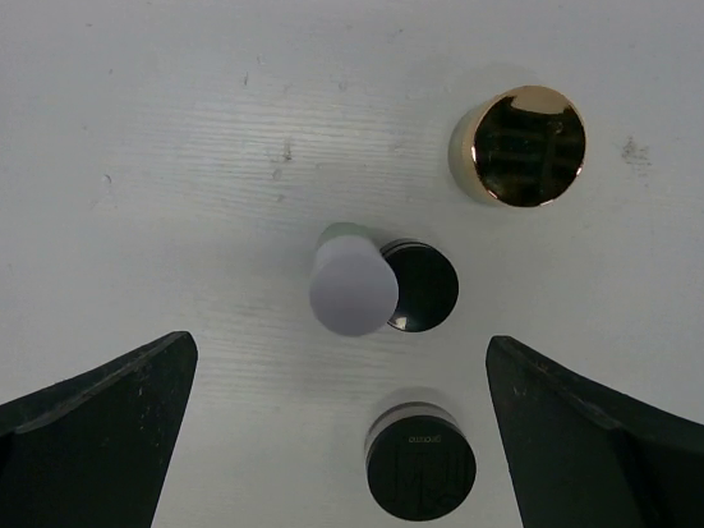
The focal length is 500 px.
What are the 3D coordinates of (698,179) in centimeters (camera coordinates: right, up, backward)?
(19.8, 4.8, -28.2)

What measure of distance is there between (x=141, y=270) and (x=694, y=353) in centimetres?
33.1

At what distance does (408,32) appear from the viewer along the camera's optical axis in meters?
0.262

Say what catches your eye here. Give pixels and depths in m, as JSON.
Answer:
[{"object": "green bottle", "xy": [353, 293], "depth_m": 0.165}, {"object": "larger black jar", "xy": [419, 465], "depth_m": 0.272}, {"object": "small black jar", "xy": [424, 287], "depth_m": 0.251}, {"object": "tan jar", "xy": [524, 146], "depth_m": 0.229}]

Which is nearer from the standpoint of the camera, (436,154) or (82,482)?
(82,482)

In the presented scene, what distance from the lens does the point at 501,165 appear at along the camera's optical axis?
0.756ft

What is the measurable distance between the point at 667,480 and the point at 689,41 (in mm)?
293

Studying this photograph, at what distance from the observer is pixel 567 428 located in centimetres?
9.1

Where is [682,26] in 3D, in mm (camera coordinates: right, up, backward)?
(178, 128, -269)

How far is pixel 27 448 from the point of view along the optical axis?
0.244 ft

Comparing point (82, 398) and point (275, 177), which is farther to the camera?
point (275, 177)

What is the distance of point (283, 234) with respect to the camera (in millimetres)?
275

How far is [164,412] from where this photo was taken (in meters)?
0.125

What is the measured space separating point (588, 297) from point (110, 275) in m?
0.271

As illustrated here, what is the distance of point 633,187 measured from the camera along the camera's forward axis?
28.1 cm

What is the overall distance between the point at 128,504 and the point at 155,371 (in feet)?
0.099

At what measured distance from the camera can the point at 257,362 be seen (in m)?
0.285
